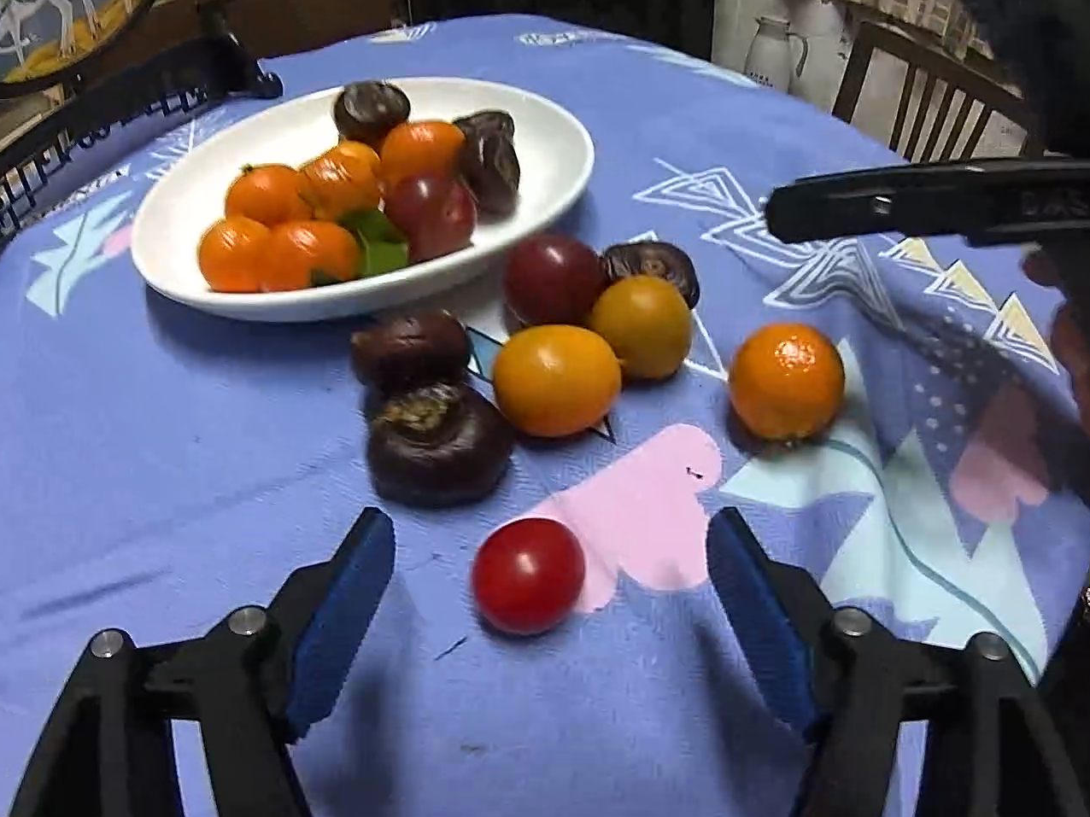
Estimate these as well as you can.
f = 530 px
| estimated width of the cherry tomato | 30 mm |
| the cherry tomato depth from viewpoint | 122 mm |
